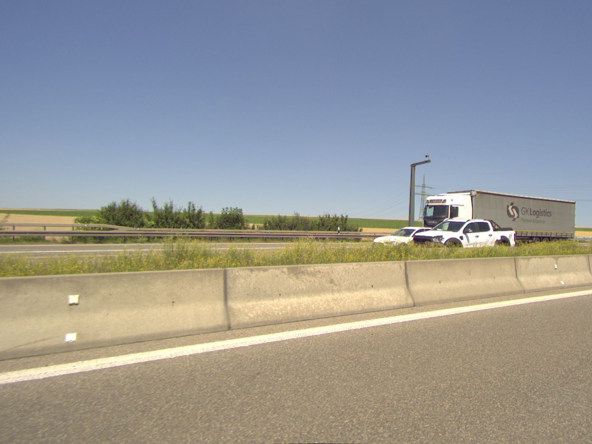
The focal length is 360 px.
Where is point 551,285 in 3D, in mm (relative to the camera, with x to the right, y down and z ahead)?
(6493, 1549, 8852)

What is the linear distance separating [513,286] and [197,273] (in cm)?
709

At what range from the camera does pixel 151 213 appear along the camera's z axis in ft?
88.6

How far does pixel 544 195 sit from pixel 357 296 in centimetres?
3092

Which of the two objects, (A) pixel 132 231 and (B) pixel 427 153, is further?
(B) pixel 427 153

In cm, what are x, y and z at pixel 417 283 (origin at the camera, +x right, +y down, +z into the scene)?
(236, 115, 695)

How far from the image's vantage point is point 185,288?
5.07 m

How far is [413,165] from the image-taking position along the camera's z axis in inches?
1439

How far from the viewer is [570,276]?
9.39 m

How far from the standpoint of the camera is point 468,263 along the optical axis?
7.71 metres

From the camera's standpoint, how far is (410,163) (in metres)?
36.6

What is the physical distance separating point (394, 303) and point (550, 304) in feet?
10.6

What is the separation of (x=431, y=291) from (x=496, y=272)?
2245mm

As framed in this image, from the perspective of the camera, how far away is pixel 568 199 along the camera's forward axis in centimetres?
3107

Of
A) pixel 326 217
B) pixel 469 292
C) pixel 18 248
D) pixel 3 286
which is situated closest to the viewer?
pixel 3 286

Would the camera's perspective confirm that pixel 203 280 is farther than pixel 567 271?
No

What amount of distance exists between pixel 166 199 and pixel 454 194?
20880 millimetres

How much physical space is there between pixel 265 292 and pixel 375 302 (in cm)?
202

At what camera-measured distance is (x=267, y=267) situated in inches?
223

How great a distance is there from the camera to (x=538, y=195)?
2921 centimetres

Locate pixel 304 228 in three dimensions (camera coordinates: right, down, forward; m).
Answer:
(0.71, 0.53, 29.06)

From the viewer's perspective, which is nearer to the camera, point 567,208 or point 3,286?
point 3,286

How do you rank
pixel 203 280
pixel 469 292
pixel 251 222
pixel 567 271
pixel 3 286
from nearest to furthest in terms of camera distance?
1. pixel 3 286
2. pixel 203 280
3. pixel 469 292
4. pixel 567 271
5. pixel 251 222
